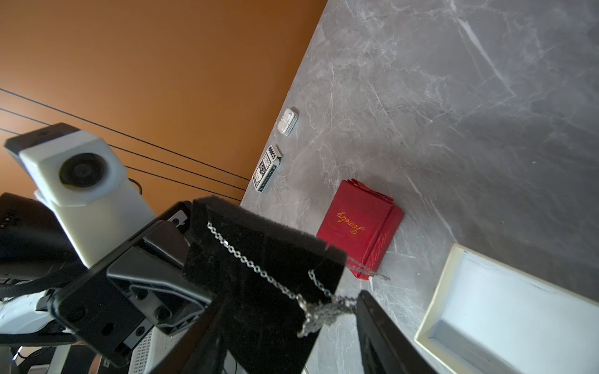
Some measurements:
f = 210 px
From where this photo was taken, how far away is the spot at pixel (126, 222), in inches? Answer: Depth: 6.1 in.
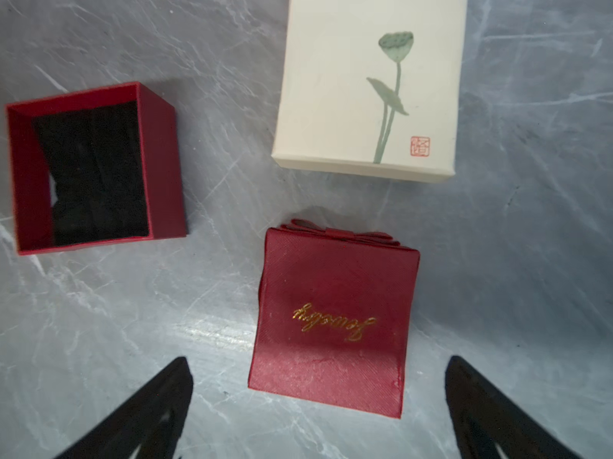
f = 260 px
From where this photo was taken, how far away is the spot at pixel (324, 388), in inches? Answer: Depth: 5.6 in.
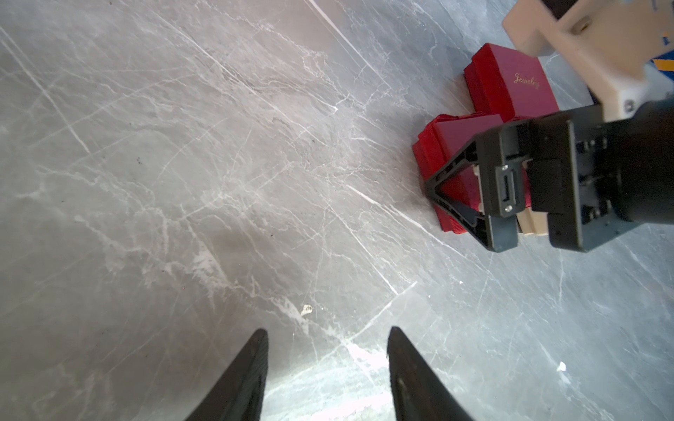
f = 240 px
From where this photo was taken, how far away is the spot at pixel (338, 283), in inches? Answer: Depth: 6.6 in.
